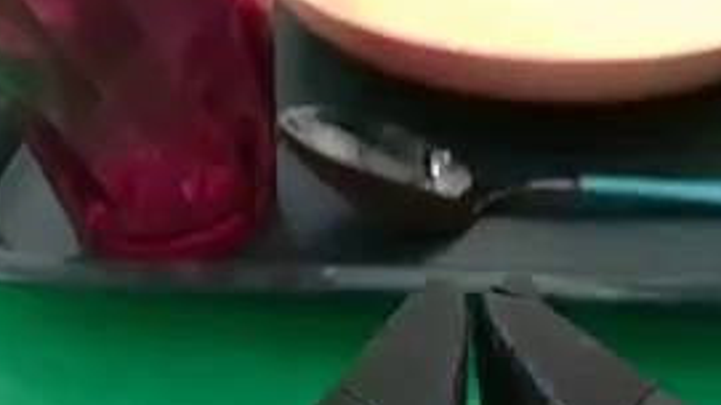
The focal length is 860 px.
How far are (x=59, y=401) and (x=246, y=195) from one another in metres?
0.078

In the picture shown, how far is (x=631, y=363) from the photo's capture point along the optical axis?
0.236m

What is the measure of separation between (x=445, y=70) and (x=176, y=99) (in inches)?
4.17

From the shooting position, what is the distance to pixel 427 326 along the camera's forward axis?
8.9 centimetres

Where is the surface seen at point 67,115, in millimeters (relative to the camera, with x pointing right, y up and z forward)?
(-76, 23, 228)

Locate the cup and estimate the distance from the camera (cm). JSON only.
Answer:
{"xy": [105, 9], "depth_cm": 20.6}

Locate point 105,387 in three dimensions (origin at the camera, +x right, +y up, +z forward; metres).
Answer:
(-0.069, -0.050, 0.239)

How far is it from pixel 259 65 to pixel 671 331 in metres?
0.139

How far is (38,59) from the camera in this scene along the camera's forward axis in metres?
0.215

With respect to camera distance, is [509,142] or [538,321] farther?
[509,142]

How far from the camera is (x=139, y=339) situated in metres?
0.251

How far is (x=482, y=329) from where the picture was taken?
9.2 cm

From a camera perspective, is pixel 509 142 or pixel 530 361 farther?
pixel 509 142

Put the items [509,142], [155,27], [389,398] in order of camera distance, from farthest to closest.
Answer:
[509,142] → [155,27] → [389,398]

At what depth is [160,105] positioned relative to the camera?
22.8 centimetres

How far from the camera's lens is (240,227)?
0.896 feet

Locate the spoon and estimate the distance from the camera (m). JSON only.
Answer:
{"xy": [597, 187], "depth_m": 0.279}

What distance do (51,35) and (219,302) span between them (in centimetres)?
9.3

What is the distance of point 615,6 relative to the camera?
0.367m
